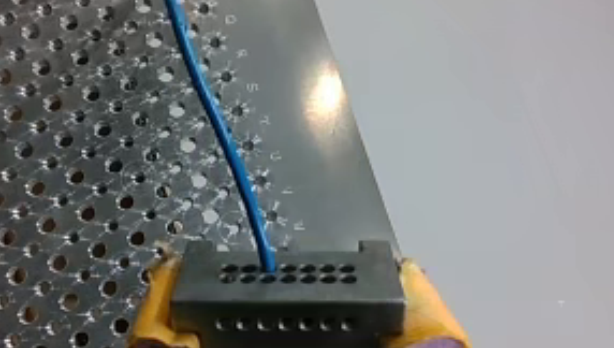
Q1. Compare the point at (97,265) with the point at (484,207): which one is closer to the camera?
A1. The point at (97,265)

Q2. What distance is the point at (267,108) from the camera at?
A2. 35.2cm

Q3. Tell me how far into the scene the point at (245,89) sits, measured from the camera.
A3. 35.1cm

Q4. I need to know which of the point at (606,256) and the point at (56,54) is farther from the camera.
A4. The point at (606,256)

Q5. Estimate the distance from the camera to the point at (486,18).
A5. 40.4cm

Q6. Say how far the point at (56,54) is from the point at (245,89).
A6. 10.0cm

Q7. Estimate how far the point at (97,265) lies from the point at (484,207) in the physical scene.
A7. 21.8cm

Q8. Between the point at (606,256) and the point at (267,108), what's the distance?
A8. 21.9cm

